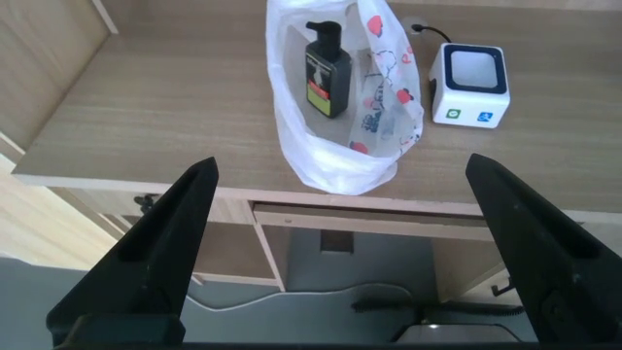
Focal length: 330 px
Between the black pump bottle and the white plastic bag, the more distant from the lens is the black pump bottle.
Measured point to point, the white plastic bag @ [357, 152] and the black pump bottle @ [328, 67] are 14 cm apart.
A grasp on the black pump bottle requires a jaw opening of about 6 cm.
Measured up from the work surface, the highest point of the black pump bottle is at 13 cm.
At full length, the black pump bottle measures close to 13 cm.
